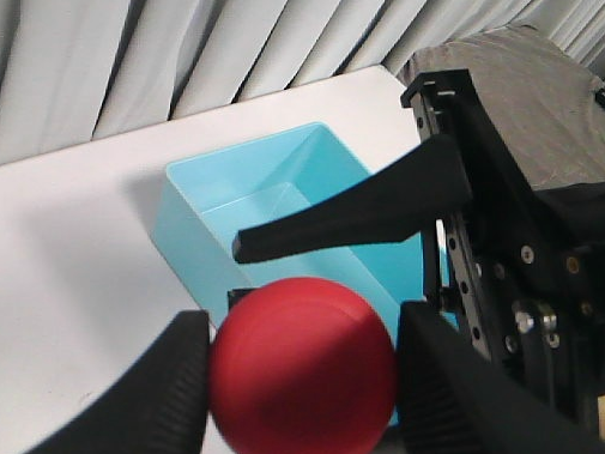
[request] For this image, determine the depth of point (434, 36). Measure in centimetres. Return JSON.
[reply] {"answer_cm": 115.6}
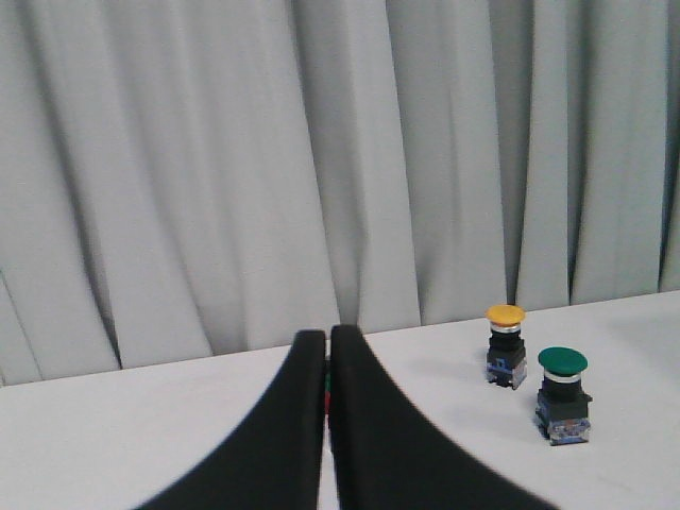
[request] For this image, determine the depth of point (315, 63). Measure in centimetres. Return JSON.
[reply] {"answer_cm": 59.3}
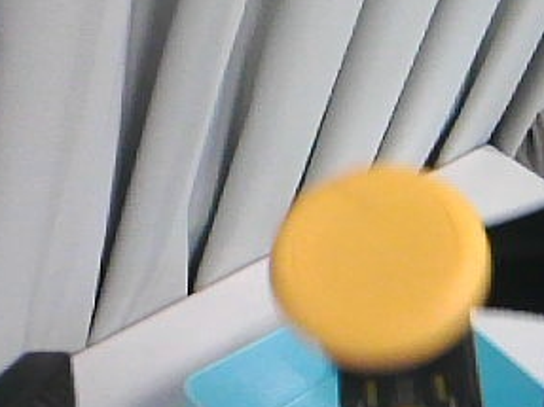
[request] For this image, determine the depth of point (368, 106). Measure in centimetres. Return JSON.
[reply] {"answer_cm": 84.9}
